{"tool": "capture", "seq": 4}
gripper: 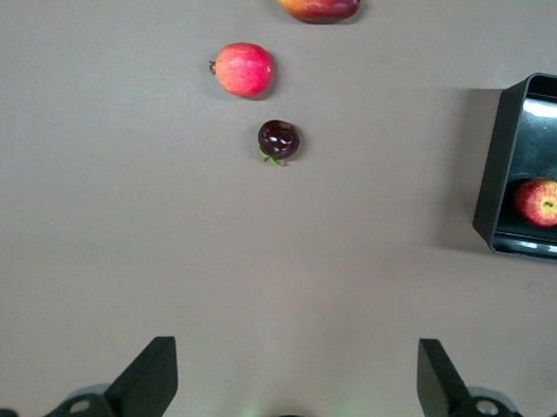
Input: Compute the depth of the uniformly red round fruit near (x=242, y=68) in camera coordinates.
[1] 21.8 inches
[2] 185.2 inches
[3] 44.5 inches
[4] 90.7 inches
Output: 1
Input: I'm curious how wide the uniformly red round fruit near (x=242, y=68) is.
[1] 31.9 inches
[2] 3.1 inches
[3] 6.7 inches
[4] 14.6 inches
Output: 2
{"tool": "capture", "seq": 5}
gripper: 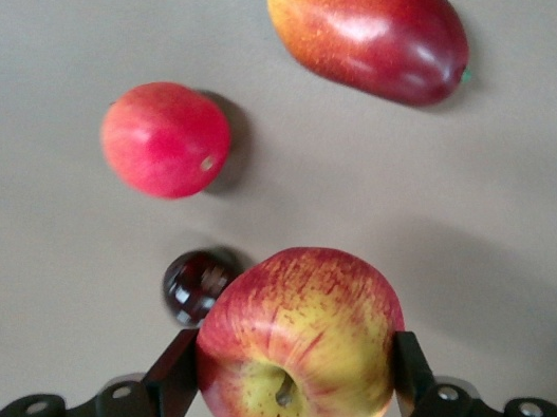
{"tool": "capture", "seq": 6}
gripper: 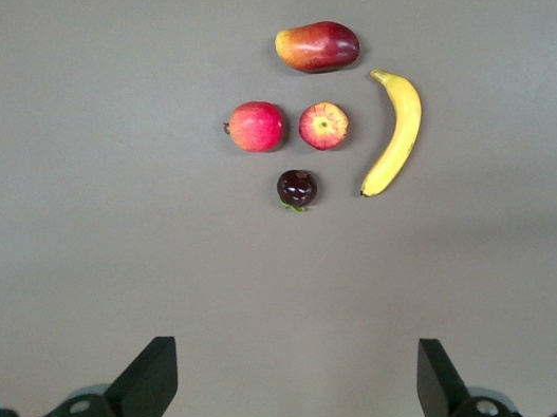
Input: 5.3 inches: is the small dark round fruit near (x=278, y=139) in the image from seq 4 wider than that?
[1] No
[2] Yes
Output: 1
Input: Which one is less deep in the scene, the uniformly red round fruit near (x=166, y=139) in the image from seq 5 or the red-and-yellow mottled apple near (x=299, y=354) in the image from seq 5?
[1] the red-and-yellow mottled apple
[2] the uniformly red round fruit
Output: 1
